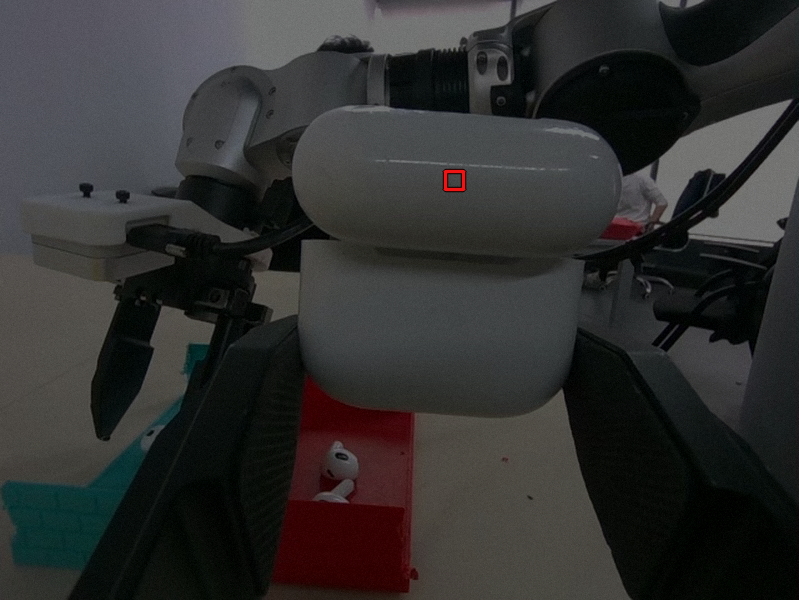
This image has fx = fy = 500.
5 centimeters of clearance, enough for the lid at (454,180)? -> Yes.
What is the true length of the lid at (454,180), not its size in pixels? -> Roughly 5.0 centimeters.
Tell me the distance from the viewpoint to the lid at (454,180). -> Roughly 7.2 centimeters.
